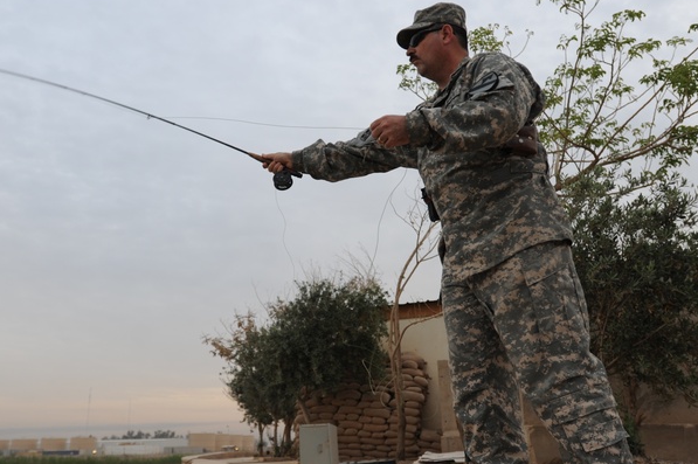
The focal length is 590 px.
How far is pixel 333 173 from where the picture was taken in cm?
240

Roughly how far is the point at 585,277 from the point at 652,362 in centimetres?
91

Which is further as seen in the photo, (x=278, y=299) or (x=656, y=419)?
(x=278, y=299)

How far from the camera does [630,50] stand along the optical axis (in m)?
6.79

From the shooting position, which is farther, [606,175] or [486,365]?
[606,175]

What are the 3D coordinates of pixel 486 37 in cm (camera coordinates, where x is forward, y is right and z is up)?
(747, 173, 243)

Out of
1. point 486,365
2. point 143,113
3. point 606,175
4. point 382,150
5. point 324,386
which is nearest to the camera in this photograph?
point 486,365

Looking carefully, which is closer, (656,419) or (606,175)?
(656,419)

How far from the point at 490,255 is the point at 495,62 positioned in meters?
0.66

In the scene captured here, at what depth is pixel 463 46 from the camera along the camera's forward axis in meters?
2.33

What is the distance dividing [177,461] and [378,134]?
23501 millimetres

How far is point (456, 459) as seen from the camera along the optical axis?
7.07 metres

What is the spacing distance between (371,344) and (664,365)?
22.0 ft

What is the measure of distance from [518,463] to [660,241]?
4.13m

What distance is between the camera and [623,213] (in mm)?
5582

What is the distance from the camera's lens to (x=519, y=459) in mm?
1949

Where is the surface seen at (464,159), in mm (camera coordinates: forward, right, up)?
(2040, 398, 249)

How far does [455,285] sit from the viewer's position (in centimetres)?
206

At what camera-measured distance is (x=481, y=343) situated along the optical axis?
2.01m

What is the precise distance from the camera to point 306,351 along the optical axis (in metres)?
10.9

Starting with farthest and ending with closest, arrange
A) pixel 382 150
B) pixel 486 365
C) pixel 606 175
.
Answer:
1. pixel 606 175
2. pixel 382 150
3. pixel 486 365

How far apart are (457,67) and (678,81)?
5.47 metres

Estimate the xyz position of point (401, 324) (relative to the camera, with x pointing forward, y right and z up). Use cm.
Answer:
(1292, 116, -205)
